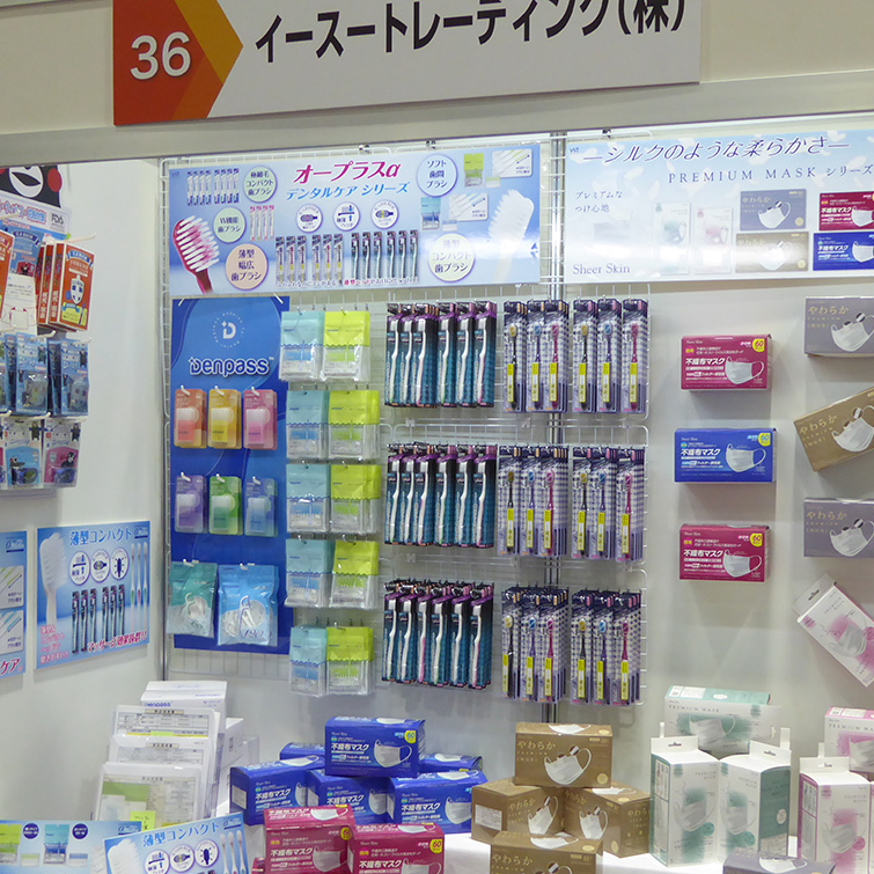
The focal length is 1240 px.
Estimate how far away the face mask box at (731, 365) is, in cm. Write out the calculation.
Edges: (681, 361), (769, 361)
Real size ~ 18.3 cm
Size in the image = 769 - 681 = 88 px
Distance from the camera = focal length * real size / size in the image = 1240 * 18.3 / 88 = 257.9 cm
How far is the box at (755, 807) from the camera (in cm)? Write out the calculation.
Edges: (755, 741), (753, 853)
Real size ~ 22.0 cm
Size in the image = sqrt((755 - 753)**2 + (853 - 741)**2) = 112 px
Distance from the camera = focal length * real size / size in the image = 1240 * 22.0 / 112 = 243.6 cm
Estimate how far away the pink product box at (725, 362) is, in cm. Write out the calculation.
Edges: (681, 363), (769, 361)
Real size ~ 18.3 cm
Size in the image = sqrt((769 - 681)**2 + (363 - 361)**2) = 88 px
Distance from the camera = focal length * real size / size in the image = 1240 * 18.3 / 88 = 257.9 cm
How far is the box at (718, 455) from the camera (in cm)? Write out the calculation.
Edges: (674, 455), (773, 455)
Real size ~ 21.0 cm
Size in the image = 773 - 674 = 99 px
Distance from the camera = focal length * real size / size in the image = 1240 * 21.0 / 99 = 263.0 cm
